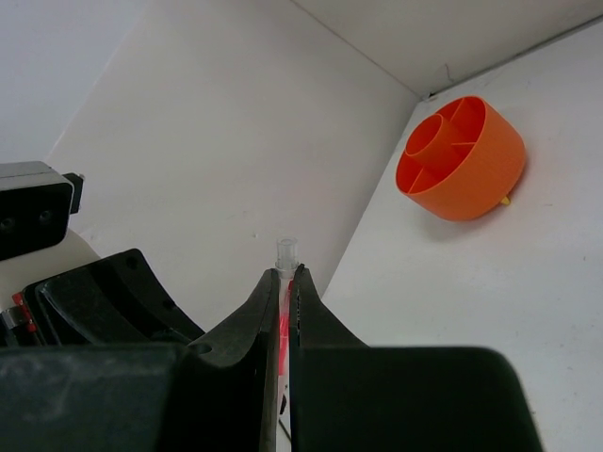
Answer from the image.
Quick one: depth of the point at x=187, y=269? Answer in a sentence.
The depth is 68.9 cm.
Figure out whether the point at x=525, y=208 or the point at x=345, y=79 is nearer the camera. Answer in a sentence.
I'd say the point at x=525, y=208.
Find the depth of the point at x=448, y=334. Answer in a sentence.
The camera is 43.2 cm from the point at x=448, y=334.
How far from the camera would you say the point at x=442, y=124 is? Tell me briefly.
44.1 cm.
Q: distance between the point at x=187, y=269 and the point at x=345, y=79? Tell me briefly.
Estimated: 51.0 cm.
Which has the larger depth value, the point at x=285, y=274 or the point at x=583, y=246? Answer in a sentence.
The point at x=583, y=246 is more distant.
